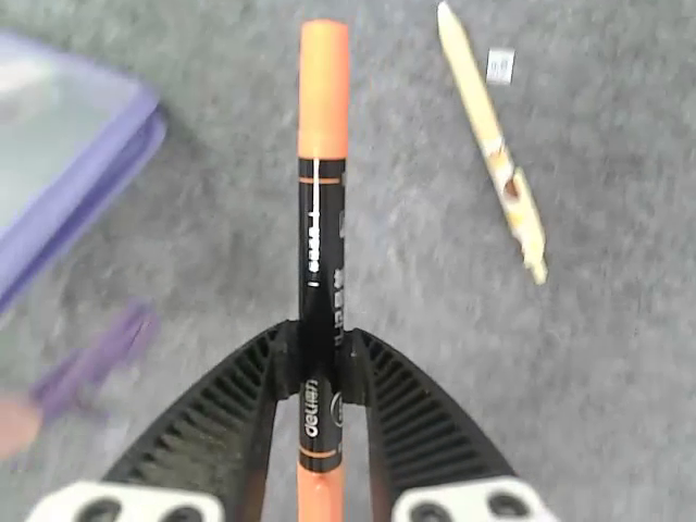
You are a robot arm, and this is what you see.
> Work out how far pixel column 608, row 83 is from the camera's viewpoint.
About 9.7 inches
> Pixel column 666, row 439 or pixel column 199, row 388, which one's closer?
Pixel column 199, row 388
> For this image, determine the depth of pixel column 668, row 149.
About 10.0 inches
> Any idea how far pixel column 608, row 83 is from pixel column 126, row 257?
About 10.0 inches
